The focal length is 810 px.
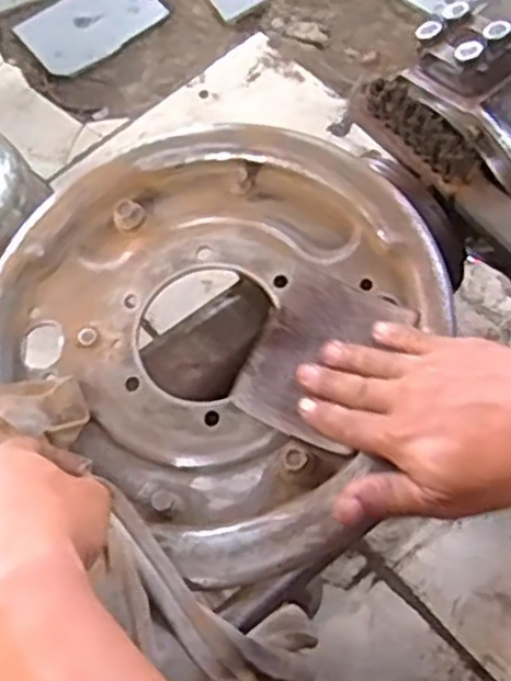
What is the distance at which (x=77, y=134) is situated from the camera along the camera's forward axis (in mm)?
1054

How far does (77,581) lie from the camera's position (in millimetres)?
344

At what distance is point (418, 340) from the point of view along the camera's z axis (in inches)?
18.08

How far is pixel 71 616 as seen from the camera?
0.331 meters

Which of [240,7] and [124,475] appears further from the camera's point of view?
[240,7]

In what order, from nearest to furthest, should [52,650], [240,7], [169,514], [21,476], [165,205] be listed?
1. [52,650]
2. [21,476]
3. [169,514]
4. [165,205]
5. [240,7]

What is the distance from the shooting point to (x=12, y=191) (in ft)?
2.948

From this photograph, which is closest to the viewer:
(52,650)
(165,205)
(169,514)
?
(52,650)

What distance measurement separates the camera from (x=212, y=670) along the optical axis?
0.446 metres

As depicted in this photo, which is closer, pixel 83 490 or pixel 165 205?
pixel 83 490

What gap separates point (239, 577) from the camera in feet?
1.488

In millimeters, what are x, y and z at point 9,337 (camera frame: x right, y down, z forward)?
(-158, -3, 533)

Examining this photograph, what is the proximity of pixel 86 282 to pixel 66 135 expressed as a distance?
57.5 centimetres

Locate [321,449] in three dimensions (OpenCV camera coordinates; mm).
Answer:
(40, 64, 479)

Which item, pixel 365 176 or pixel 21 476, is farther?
pixel 365 176

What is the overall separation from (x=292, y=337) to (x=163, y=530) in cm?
13.7

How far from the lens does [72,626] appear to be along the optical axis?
0.328m

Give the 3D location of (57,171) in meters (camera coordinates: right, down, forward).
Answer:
(-0.254, -0.219, 1.053)

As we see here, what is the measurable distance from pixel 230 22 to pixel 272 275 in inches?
28.16

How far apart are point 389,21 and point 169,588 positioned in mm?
881

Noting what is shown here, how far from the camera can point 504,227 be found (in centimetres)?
52.2

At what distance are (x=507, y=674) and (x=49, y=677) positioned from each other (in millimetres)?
545

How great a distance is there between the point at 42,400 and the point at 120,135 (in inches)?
24.10
